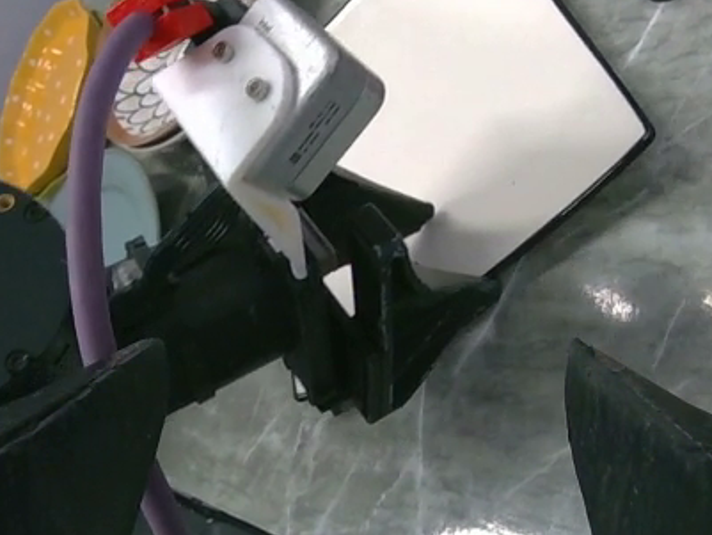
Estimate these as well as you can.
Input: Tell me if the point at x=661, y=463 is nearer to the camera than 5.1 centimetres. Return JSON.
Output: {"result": false}
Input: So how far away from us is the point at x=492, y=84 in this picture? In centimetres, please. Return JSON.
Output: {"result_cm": 34.8}
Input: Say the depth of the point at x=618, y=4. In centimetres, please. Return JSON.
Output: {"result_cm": 31.9}
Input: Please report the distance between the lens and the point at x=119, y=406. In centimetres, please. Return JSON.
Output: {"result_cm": 12.6}
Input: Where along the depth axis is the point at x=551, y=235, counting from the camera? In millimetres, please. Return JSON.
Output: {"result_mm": 313}
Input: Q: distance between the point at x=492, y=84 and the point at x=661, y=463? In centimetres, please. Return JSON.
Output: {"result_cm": 28.3}
